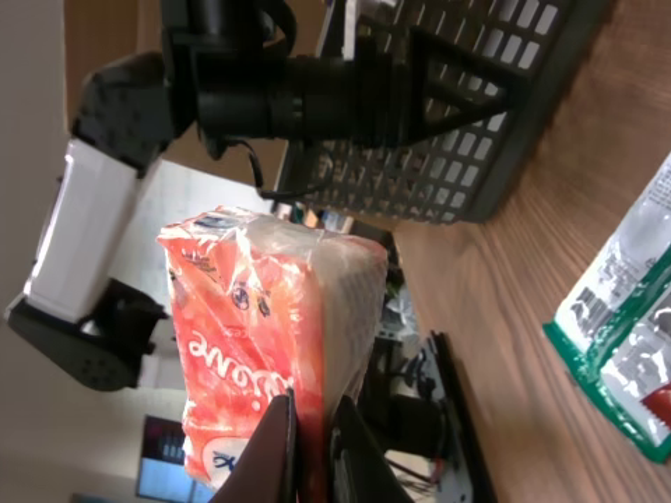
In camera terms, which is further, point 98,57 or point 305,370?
point 98,57

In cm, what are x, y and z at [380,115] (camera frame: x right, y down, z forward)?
(2.8, -8.5, 28.3)

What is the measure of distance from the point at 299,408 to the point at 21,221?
9.684 feet

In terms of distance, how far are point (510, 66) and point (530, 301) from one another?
25.0 cm

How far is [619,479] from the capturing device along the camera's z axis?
31.7 centimetres

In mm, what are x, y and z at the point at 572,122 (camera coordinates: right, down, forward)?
(245, -134, 478)

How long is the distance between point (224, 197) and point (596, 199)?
8.191ft

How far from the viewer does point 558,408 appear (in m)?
0.39

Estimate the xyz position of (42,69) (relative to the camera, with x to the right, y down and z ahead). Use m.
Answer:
(-1.432, -0.893, 2.130)

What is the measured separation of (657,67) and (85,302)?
20.58 inches

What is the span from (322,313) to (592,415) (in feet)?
1.16

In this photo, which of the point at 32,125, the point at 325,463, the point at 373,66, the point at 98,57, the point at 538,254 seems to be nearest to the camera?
the point at 325,463

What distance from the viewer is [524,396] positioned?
0.44m

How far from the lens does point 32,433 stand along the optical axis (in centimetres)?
320.6

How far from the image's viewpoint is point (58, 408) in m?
3.12

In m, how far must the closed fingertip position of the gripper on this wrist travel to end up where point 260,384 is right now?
0.02

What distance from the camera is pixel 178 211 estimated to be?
2727mm

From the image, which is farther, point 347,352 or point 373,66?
point 373,66

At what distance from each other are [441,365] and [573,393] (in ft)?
0.69

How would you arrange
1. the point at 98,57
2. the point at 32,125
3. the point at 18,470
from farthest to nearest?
the point at 18,470 → the point at 32,125 → the point at 98,57

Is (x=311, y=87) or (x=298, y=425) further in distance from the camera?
(x=311, y=87)

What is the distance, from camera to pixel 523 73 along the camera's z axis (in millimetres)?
497

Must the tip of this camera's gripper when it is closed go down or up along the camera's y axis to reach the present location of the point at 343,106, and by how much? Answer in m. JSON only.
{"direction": "up", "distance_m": 0.128}

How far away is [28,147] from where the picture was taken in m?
2.28

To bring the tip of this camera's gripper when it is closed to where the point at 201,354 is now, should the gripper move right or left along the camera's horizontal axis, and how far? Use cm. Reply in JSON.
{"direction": "left", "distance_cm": 2.9}

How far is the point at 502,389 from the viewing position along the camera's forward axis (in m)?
0.47

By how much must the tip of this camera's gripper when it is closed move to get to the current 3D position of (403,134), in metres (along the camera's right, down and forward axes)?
(0.046, -0.105, 0.182)
